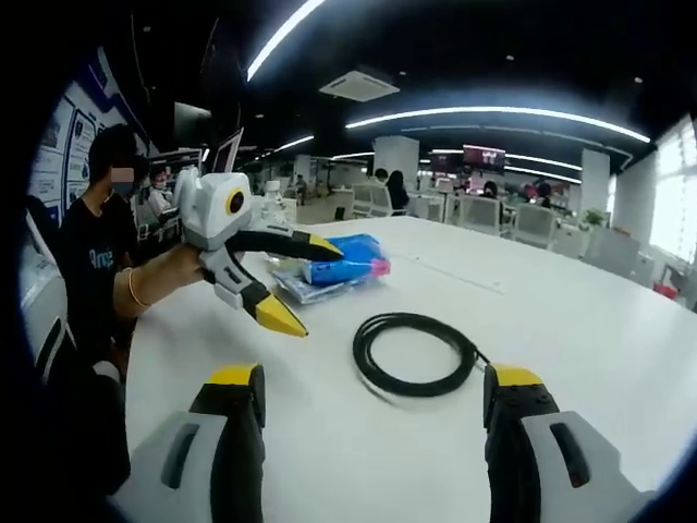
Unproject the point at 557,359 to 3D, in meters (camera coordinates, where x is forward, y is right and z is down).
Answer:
(0.204, 0.242, 0.119)

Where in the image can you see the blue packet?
[343, 262]

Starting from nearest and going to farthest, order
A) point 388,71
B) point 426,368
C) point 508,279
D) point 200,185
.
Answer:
point 200,185, point 426,368, point 508,279, point 388,71

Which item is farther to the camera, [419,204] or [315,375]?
[419,204]

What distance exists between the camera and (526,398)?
63 millimetres

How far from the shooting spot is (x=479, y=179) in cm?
298.7

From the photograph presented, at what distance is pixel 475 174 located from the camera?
3001 millimetres

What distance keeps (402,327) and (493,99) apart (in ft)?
14.32

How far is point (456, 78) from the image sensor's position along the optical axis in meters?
2.45

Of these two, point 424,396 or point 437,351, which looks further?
point 437,351

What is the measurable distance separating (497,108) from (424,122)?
2.06m

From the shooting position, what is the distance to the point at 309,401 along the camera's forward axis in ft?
0.56

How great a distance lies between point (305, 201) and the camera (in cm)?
494.4

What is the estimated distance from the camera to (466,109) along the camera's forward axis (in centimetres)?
327.5

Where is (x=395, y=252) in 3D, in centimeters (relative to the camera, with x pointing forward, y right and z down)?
(59.5, 7.1, -3.6)

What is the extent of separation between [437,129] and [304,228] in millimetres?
5381

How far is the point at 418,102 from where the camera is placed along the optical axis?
354.9cm

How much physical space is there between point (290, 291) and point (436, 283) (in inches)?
10.20
